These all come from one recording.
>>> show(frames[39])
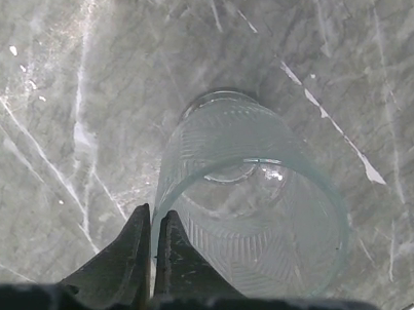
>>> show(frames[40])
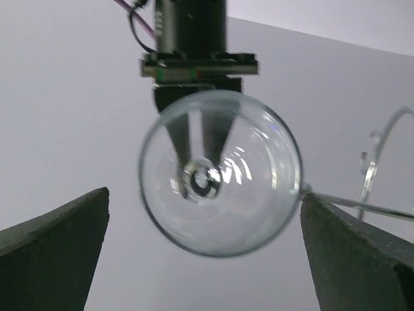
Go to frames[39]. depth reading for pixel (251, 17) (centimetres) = 22.1
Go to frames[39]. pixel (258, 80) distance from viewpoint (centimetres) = 23.4
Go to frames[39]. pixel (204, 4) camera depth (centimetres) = 21.6
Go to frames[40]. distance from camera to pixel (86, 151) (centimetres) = 65.8
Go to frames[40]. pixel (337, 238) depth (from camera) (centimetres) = 10.4
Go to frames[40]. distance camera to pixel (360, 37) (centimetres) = 74.0
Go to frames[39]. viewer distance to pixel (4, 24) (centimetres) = 20.7
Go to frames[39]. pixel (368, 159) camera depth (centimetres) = 26.2
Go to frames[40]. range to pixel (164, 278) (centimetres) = 59.5
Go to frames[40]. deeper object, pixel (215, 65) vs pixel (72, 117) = pixel (72, 117)
